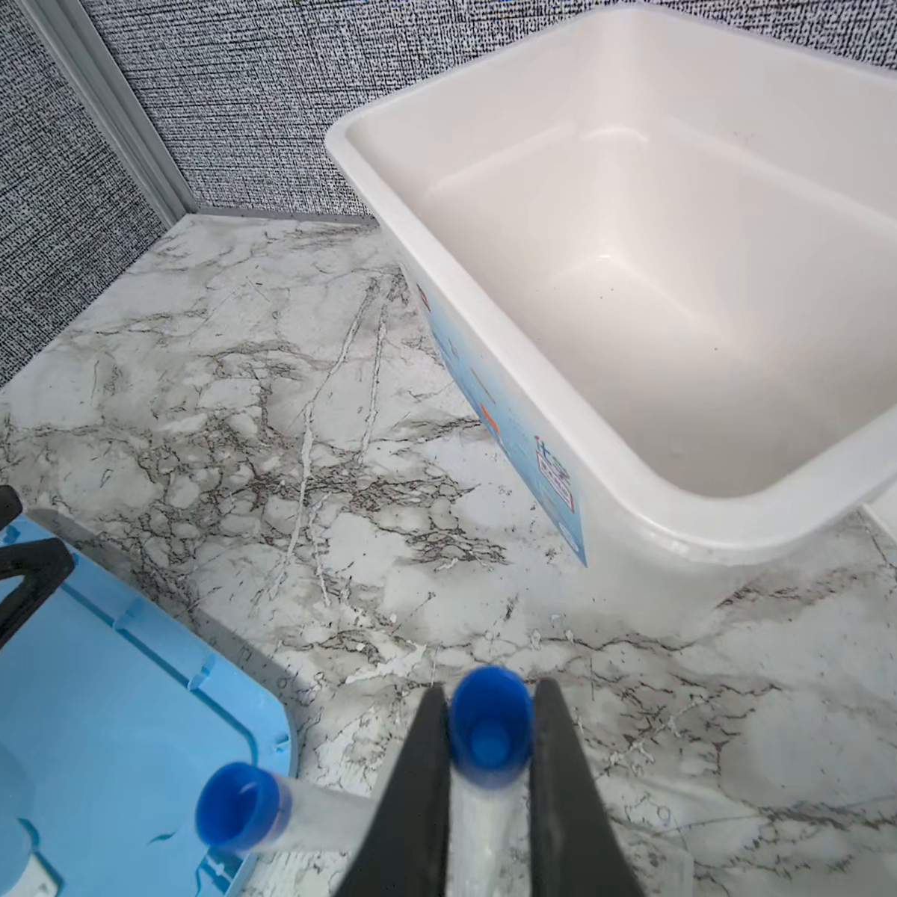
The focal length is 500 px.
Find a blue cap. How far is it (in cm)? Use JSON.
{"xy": [492, 711], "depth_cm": 8.4}
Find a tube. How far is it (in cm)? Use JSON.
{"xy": [258, 811], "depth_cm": 11.4}
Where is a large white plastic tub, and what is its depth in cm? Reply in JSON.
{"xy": [766, 266], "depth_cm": 31.5}
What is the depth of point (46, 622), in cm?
33.1
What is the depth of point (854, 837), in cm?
21.3
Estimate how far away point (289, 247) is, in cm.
56.6
